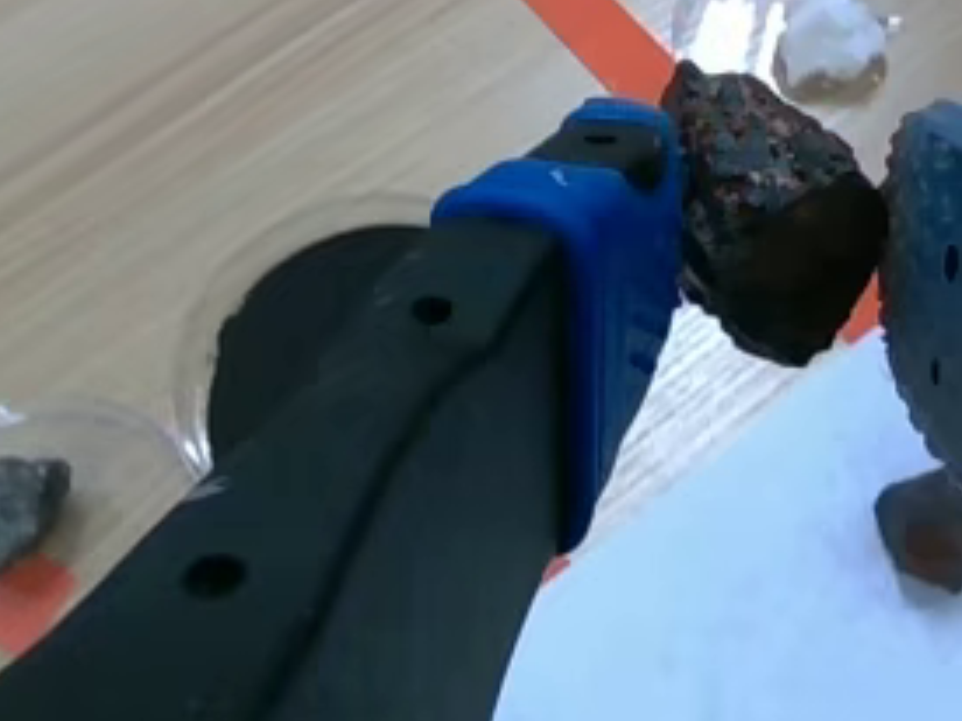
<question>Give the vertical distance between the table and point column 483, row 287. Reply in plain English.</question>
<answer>Its height is 20.8 centimeters.</answer>
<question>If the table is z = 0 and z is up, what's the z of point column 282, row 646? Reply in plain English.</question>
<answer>It's 22.9 centimeters up.</answer>
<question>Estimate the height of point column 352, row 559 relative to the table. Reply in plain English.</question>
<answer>Its height is 22.5 centimeters.</answer>
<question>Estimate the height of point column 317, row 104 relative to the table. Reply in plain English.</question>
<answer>Its height is 0.0 centimeters.</answer>
